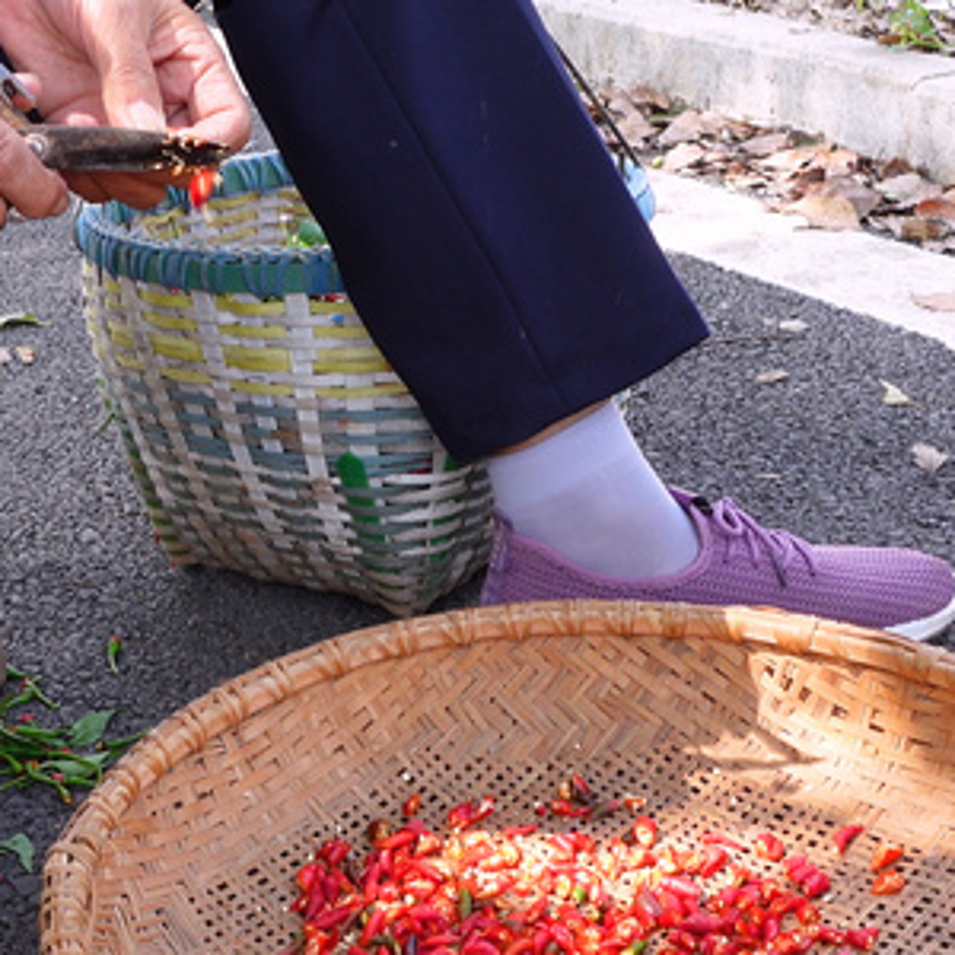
The distance from the camera to pixel x=558, y=424 is 1.26m.
From the viewpoint of this photo, the woven bamboo basket located at x=268, y=402 is 1.34m away.
Taking the pair of scissors located at x=33, y=128 as the reference, the white sock located at x=596, y=501 is farther away by 0.22m.
